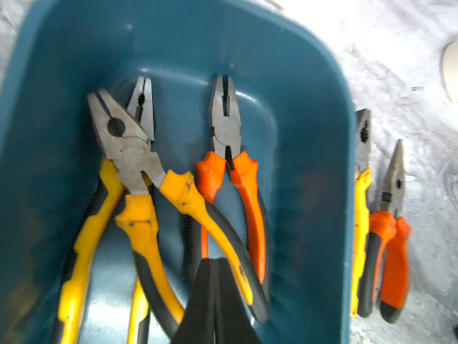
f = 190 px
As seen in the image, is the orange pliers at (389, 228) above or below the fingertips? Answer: The orange pliers at (389, 228) appears above the fingertips in the image.
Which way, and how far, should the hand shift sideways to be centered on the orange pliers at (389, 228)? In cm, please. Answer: Lining my fingers up with the orange pliers at (389, 228) takes a sideways move of 15.9 cm to the right.
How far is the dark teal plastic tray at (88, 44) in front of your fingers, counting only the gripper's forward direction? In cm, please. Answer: Moving straight along its axis, the tool tip reaches the level of the dark teal plastic tray at (88, 44) after 5.1 cm.
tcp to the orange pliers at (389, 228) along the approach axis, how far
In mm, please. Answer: Depth-wise, along the approach, the orange pliers at (389, 228) lies in front of the fingers by 68 mm.
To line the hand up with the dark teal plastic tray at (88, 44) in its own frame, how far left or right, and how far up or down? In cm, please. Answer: Aligning the claw with the dark teal plastic tray at (88, 44) in the gripper's frame takes 6.5 cm to the left and 9.4 cm up.
